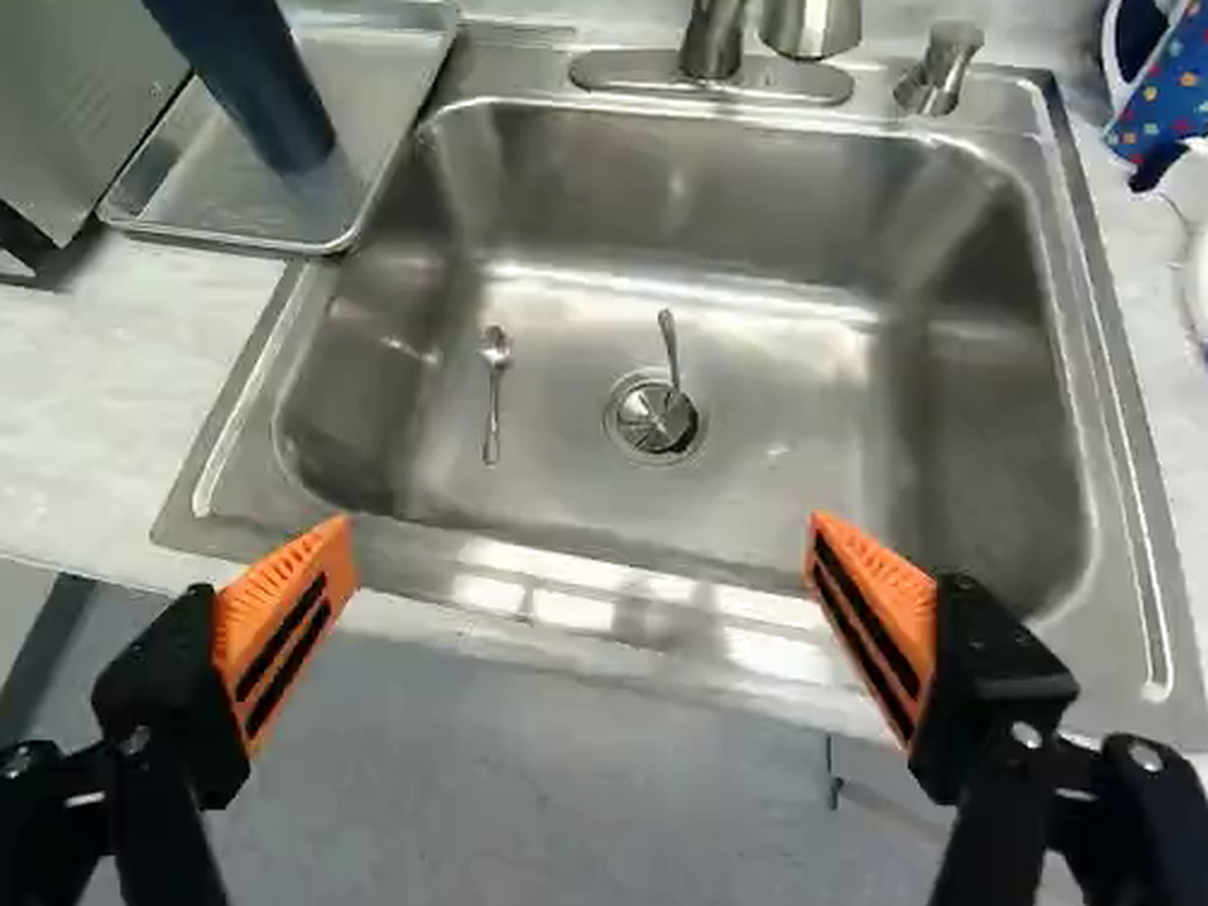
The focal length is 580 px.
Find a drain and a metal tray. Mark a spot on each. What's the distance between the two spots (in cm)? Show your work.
Drain: pixel (652, 416), depth ≈ 62.8 cm
Metal tray: pixel (193, 183), depth ≈ 51.2 cm
Offset in the image plane ≈ 47.7 cm
Depth offset = 62.8 − 51.2 = 11.6 cm
Distance = √(offset in the image plane² + depth offset²) = √(47.7² + 11.6²) = 49.1 cm
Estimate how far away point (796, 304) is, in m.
0.65
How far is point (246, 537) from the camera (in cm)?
37.2
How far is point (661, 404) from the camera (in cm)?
63.2
